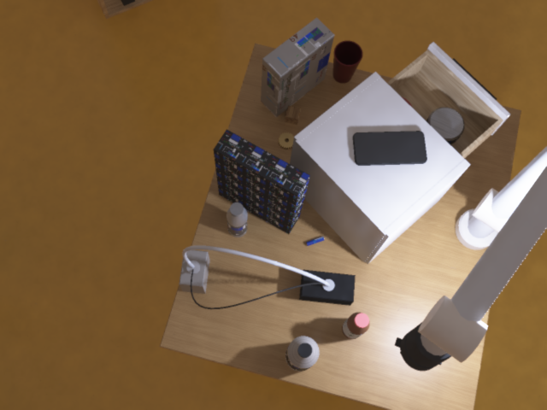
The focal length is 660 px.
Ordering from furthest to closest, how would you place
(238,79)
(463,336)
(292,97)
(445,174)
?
1. (238,79)
2. (292,97)
3. (445,174)
4. (463,336)

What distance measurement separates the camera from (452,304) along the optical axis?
103.7 centimetres

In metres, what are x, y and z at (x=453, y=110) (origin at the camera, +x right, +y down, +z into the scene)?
(0.414, -0.218, 1.510)

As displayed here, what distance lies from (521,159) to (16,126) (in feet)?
6.72

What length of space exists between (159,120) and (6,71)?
26.48 inches

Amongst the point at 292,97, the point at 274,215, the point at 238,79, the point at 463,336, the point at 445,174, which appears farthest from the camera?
the point at 238,79

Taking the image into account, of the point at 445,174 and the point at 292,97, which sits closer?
the point at 445,174

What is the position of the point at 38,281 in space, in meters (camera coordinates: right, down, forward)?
(-0.874, 0.285, 2.443)

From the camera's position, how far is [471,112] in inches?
60.00

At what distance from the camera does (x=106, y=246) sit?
249.4 centimetres

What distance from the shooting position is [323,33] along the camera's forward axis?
4.970 ft

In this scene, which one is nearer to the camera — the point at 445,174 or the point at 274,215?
the point at 445,174

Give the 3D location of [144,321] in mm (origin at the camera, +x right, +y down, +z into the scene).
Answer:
(-473, 429, 2412)

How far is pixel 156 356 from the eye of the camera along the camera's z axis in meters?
2.38

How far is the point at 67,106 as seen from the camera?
8.755 feet

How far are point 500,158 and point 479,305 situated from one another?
740 mm

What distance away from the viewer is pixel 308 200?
1596mm

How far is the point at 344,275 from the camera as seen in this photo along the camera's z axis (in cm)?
149.8

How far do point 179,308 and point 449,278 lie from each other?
2.106 ft

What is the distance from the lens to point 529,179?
1.26 m

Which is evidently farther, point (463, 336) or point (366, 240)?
point (366, 240)

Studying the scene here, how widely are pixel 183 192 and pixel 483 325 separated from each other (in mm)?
1704

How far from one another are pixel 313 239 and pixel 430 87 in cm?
45.9
